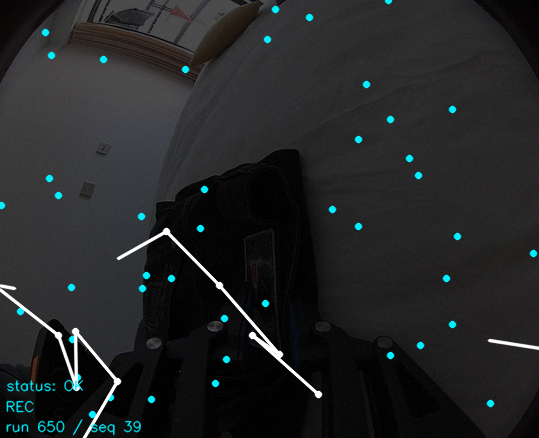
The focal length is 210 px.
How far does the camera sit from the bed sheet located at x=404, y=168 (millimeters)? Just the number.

83

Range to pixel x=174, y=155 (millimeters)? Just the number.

530

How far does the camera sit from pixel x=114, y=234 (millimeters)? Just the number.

1027

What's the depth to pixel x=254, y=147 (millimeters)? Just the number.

191

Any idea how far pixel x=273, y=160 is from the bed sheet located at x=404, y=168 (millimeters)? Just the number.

89

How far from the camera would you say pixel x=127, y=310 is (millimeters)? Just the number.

956

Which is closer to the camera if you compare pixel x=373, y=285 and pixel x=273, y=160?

pixel x=373, y=285

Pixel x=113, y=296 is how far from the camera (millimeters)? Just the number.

915

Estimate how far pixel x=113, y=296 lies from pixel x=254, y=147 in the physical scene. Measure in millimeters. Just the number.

1229

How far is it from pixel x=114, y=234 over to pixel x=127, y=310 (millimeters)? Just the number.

470

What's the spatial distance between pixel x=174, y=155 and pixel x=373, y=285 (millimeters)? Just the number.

603

